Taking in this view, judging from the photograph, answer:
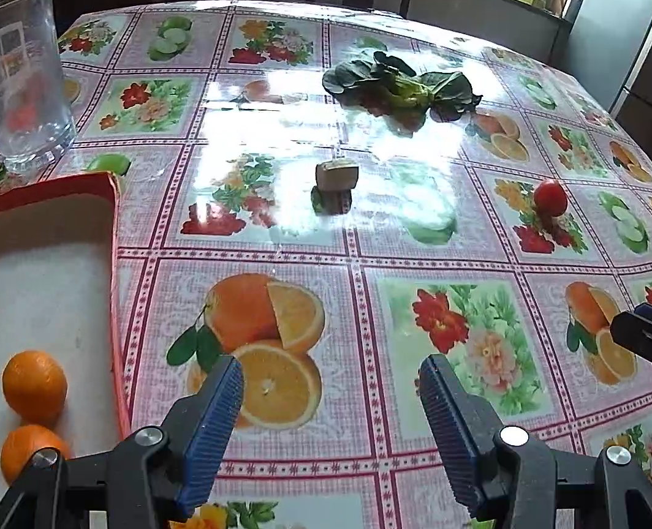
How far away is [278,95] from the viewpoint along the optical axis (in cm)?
34.7

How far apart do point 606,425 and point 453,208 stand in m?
0.200

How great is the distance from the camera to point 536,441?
0.069 meters

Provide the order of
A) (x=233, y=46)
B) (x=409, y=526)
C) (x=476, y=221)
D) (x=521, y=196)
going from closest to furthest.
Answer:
(x=409, y=526)
(x=476, y=221)
(x=521, y=196)
(x=233, y=46)

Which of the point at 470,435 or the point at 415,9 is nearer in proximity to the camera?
the point at 470,435

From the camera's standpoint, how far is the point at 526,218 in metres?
0.295

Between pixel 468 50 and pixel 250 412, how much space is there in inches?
21.73

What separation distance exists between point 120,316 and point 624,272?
1.326 ft

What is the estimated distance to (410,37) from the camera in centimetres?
44.8

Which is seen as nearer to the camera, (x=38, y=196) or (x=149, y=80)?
(x=38, y=196)

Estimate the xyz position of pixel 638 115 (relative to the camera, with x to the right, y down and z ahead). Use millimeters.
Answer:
(1229, -589, 1015)

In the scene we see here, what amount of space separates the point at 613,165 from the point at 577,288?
0.923ft

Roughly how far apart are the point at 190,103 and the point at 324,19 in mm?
232

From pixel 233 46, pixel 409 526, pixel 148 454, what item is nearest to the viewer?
pixel 148 454

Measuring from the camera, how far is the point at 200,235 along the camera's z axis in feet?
0.751

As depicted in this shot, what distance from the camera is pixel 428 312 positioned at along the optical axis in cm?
21.8

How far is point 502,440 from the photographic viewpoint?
70mm

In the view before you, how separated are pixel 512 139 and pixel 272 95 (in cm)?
26.6

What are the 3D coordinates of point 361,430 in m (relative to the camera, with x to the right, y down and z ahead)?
(0.017, 0.079, 0.168)

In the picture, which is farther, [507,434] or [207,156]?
[207,156]

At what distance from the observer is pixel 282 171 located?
0.279 metres

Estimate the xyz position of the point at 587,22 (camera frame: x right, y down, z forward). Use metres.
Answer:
(1.181, -1.096, 1.132)

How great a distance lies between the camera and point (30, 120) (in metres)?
0.224
